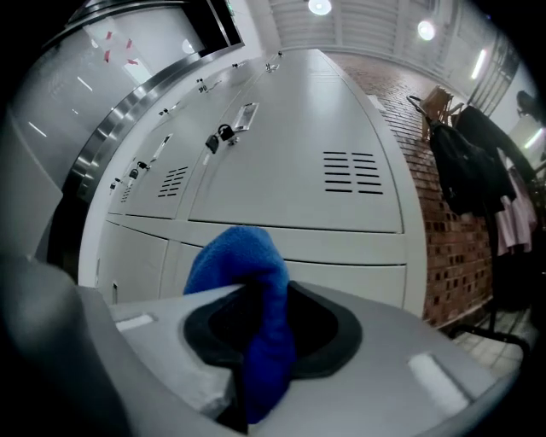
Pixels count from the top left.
Need depth of the spot at (236, 267) from the camera. Reply in plain English.
Answer:
8.8 centimetres or so.
the camera and the spot at (163, 274) more than 25 centimetres apart?
Answer:
No
What's the distance from my viewpoint to the spot at (237, 212)? Reply in plain English.
Answer:
14.5 centimetres from the camera.
Report the depth value at the spot at (325, 228). Reply in plain English.
Answer:
That's 11.7 centimetres.
how far past the spot at (264, 276) is the spot at (191, 203), depth-wise
Reply in plain English.
Answer:
7.4 centimetres more distance.
I'm wondering how far the spot at (288, 331) is from the spot at (325, 228). Reply in plain English.
Answer:
Just about 10.1 centimetres.
Can you tell how far the spot at (288, 331) is from the camera? Reply in plain English.
Answer:
I'd say 9.2 centimetres.
